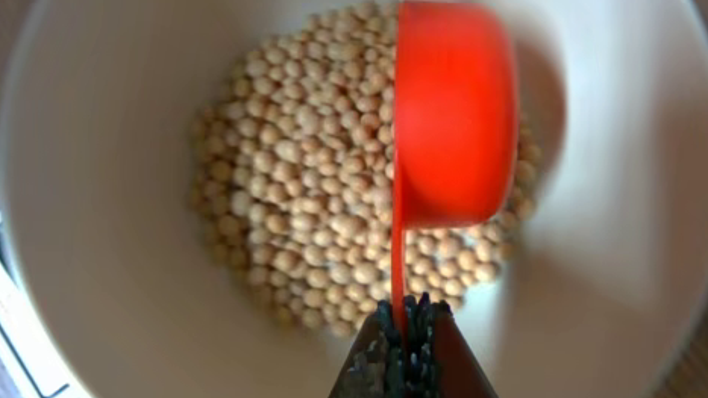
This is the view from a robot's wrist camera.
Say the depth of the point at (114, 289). ~129 millimeters.
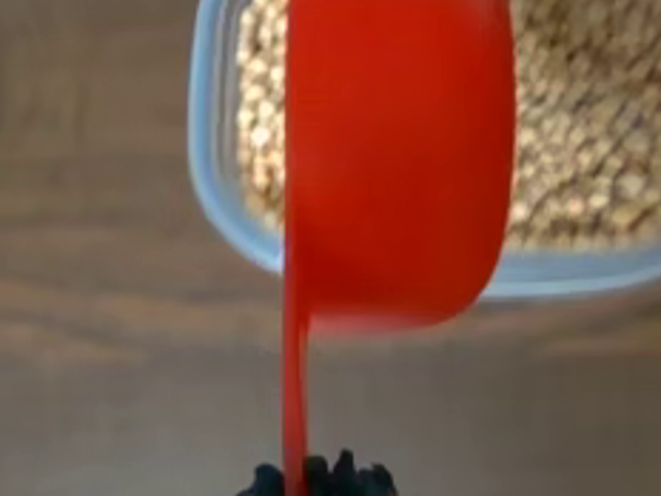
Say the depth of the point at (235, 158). ~283 millimeters.
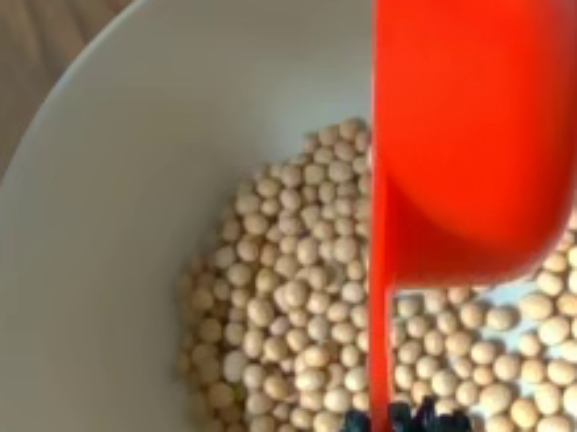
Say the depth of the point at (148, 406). ~228 millimeters.
